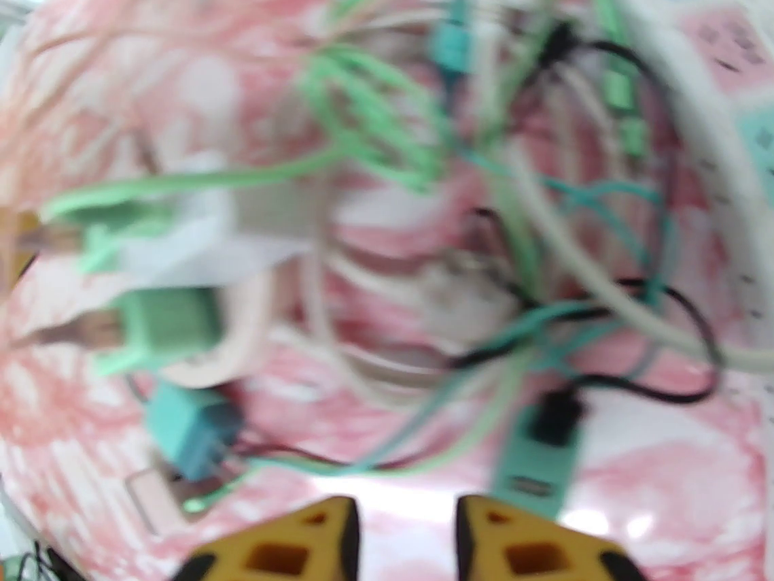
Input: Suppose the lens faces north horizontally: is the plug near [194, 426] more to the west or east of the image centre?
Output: West
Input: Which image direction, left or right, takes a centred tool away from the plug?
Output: Right
